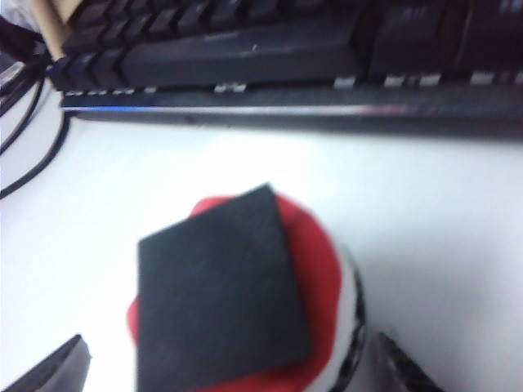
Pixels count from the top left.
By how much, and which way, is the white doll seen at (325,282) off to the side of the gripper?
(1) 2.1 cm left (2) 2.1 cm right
(2)
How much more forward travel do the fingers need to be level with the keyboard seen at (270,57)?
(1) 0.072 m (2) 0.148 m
(1)
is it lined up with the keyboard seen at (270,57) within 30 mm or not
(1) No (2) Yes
(1)
